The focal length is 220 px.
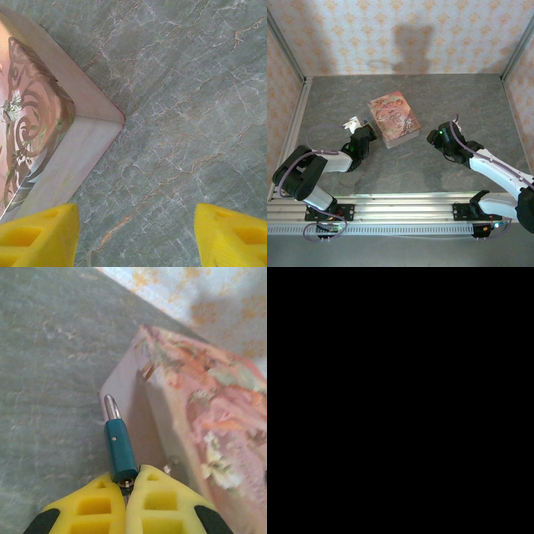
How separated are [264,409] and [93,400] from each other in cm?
16.4

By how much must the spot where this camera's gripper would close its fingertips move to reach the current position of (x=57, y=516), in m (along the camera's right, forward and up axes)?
(-0.019, -0.032, 0.002)

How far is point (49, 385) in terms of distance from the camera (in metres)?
0.203

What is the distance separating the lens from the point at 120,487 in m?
0.078

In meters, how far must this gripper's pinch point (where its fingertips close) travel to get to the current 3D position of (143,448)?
0.061

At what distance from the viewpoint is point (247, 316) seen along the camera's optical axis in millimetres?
443

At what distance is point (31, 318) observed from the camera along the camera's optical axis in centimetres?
24.0

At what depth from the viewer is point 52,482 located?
0.158 m

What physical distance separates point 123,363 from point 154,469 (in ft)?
0.394

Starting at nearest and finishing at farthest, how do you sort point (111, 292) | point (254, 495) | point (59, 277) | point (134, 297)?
point (254, 495) → point (59, 277) → point (111, 292) → point (134, 297)

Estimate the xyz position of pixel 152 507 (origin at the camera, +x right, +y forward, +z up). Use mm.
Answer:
(6, 69, -34)

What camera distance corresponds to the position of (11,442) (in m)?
0.158

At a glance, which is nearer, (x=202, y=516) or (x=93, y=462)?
(x=202, y=516)

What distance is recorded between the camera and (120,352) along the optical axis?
0.291 metres

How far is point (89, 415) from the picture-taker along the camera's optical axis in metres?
0.208

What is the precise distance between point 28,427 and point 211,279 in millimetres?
405

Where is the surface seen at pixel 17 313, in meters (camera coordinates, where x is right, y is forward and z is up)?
(-0.127, 0.234, 0.096)

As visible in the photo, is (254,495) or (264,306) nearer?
(254,495)

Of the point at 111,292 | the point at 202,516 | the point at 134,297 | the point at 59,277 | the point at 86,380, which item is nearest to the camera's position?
the point at 202,516

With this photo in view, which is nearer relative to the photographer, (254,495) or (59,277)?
(254,495)

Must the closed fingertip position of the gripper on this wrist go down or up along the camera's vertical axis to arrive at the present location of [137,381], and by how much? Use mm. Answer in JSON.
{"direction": "up", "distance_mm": 49}

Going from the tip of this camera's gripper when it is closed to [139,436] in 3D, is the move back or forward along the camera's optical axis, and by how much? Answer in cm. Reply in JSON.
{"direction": "forward", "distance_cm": 6.5}

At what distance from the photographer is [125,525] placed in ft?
0.193

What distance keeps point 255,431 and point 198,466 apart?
0.081 metres

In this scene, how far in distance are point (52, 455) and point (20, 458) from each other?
0.023 metres

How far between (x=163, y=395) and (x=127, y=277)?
35.8 cm

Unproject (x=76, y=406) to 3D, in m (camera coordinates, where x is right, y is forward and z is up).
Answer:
(-0.054, 0.206, -0.006)
